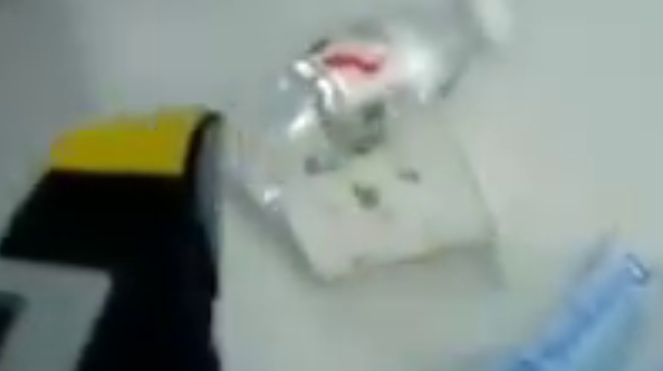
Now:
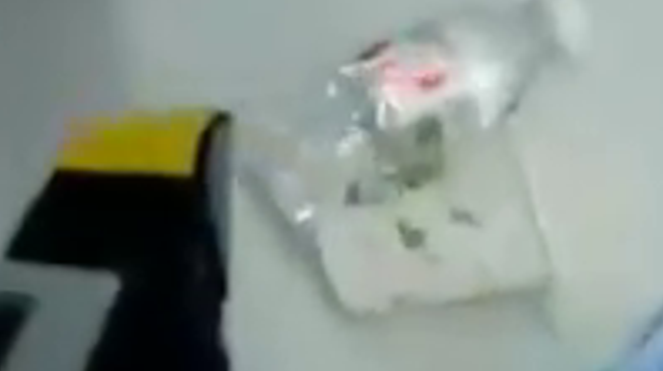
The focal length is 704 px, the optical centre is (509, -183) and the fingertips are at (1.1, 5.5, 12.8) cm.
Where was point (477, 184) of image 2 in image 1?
[419, 150]
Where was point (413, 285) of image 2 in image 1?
[371, 245]
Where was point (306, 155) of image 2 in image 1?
[268, 143]
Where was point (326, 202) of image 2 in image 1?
[290, 180]
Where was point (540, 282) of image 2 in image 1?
[484, 234]
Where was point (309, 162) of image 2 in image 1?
[271, 148]
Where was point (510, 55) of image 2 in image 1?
[441, 43]
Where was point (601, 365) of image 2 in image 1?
[545, 304]
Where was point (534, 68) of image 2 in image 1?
[465, 58]
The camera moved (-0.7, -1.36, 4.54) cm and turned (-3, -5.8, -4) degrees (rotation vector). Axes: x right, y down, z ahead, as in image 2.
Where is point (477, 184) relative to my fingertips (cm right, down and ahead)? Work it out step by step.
Same point in image 1: (419, 150)
Lens distortion: too large to triangulate
Depth ≈ 22.8 cm
Right of the camera ≈ -1.2 cm
Down from the camera ≈ 13.2 cm
From the fingertips = (right, down, depth) - fingertips = (-1.2, 13.2, 22.8) - (1.1, 5.5, 12.8) = (-2.3, 7.7, 10.0) cm
Would the fingertips close on that exact spot? no
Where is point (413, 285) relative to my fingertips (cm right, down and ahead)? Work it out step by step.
Same point in image 1: (371, 245)
Lens distortion: too large to triangulate
Depth ≈ 21.2 cm
Right of the camera ≈ -3.5 cm
Down from the camera ≈ 17.0 cm
From the fingertips = (right, down, depth) - fingertips = (-3.5, 17.0, 21.2) - (1.1, 5.5, 12.8) = (-4.6, 11.5, 8.4) cm
Would the fingertips close on that exact spot? no
